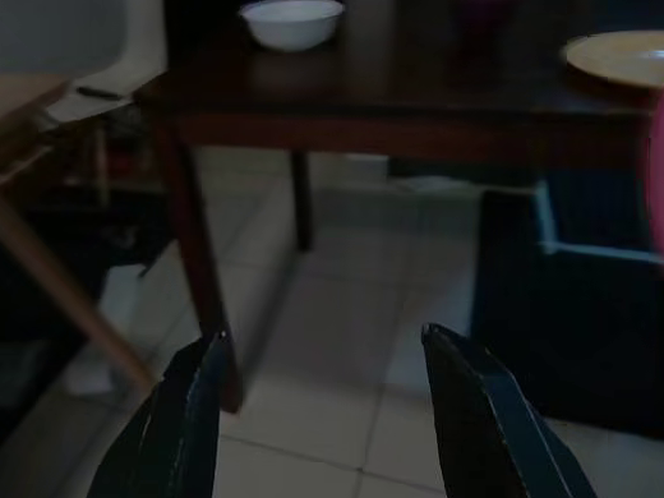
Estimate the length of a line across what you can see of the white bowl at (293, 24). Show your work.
Actual size ≈ 13.1 cm
Endpoints: (248, 24), (336, 24)
Apparent size = 336 − 248 = 88 px
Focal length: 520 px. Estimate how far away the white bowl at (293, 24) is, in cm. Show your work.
Depth = focal length × actual size ÷ apparent size = 520 × 13.1 ÷ 88 = 77.4 cm
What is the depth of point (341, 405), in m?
1.005
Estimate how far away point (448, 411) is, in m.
0.094
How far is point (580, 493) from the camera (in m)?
0.067
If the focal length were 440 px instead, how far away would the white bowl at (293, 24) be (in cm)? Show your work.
Depth = focal length × actual size ÷ apparent size = 440 × 13.1 ÷ 88 = 65.5 cm
